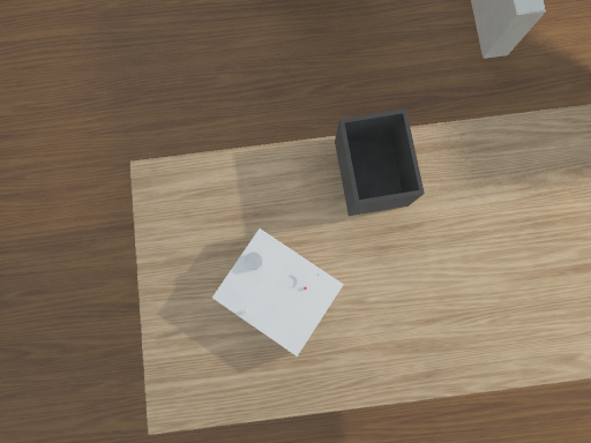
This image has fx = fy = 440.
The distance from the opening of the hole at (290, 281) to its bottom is 0.4 cm.
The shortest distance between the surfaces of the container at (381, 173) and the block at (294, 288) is 12.5 cm.
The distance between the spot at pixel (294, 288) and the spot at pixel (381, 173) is 29.9 cm.
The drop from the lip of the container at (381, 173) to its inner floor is 11.2 cm.
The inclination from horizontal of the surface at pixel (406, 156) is 89°.
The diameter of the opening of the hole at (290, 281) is 2.4 cm.
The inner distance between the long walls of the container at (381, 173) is 10.8 cm.
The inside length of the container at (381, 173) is 14.5 cm.
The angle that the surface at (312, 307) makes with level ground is 0°.
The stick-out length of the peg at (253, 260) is 1.7 cm.
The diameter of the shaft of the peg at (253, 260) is 3.2 cm.
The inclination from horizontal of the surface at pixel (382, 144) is 0°.
